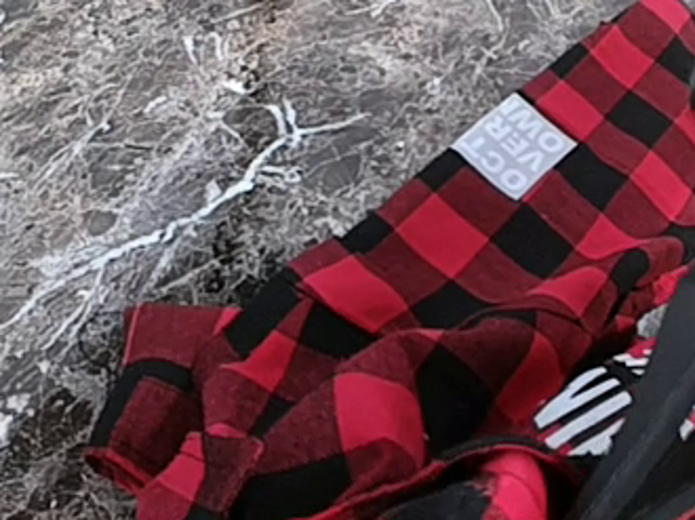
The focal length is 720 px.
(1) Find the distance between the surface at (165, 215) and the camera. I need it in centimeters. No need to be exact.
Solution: About 35 centimeters
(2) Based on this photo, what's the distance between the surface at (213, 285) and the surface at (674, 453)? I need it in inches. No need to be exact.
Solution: About 9 inches
